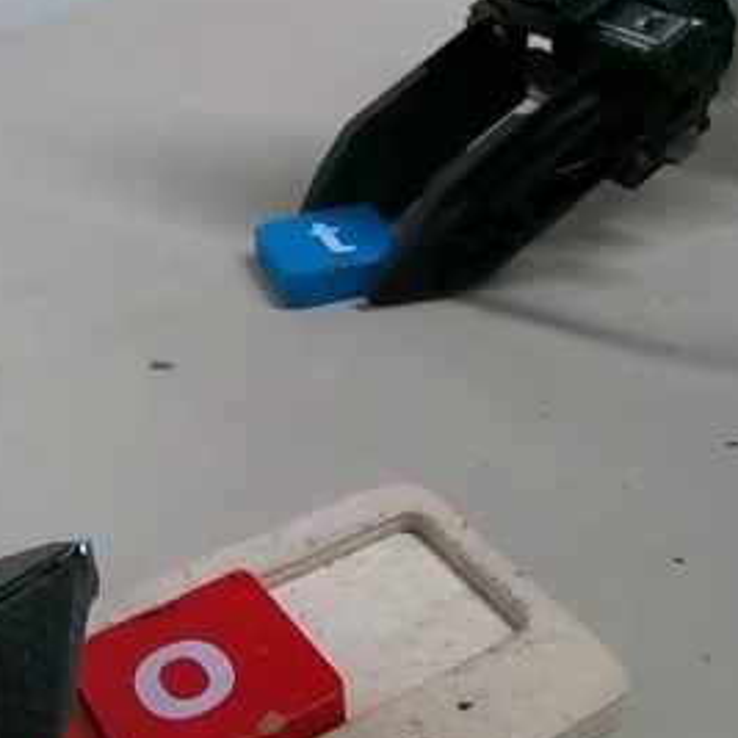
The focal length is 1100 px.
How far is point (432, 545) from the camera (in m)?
0.19
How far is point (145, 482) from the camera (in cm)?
20.8
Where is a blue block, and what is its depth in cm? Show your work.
Position in the image: (319, 255)
Edges: (263, 270), (393, 244)
Size in pixels = √((393 - 263)² + (270 - 244)²) = 133 px
Physical size ≈ 3.2 cm
Depth = focal length · physical size / size in pixels = 1100 · 3.2 / 133 = 26.5 cm
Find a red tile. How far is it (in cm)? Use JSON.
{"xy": [203, 689], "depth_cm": 15.6}
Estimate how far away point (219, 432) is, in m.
0.22
